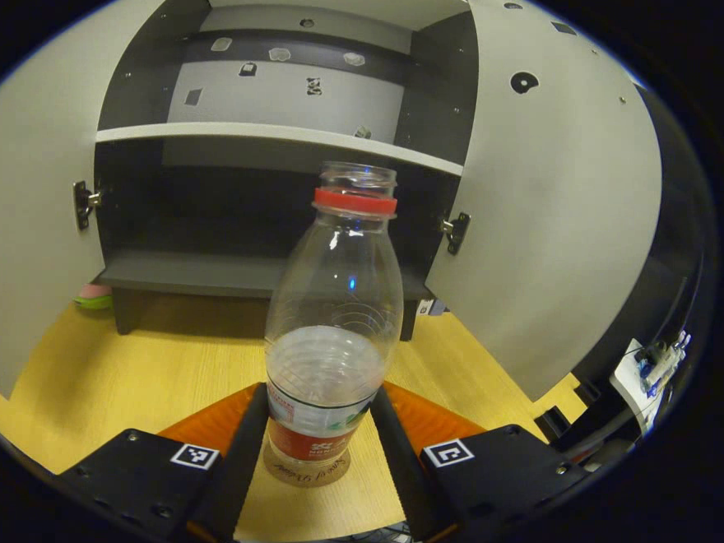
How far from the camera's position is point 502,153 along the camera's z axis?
24.7cm

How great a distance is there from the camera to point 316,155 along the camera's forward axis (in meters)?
0.46

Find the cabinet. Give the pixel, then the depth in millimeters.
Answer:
(285, 132), 224 millimeters

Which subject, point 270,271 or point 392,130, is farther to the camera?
point 392,130

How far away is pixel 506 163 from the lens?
243mm

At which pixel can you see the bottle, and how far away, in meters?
[331,320], 0.087 meters

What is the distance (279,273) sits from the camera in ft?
1.06

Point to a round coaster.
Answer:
(308, 469)

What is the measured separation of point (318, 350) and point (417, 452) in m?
0.06

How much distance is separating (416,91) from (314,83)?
0.21m

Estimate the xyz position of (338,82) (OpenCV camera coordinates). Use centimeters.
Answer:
(-2.7, -44.9, 41.7)

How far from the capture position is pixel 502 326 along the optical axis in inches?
9.81

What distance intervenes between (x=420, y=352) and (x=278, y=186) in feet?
1.43

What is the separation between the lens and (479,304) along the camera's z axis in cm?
28.4

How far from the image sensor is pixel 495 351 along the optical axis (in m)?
0.25

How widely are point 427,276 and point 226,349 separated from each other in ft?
1.03

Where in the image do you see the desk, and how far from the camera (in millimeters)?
(137, 379), 210 millimeters

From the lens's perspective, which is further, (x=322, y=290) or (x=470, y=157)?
(x=470, y=157)

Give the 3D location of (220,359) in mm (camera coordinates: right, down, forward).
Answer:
(-184, 135, 295)

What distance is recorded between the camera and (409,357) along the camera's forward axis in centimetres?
40.1

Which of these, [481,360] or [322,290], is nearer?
[322,290]
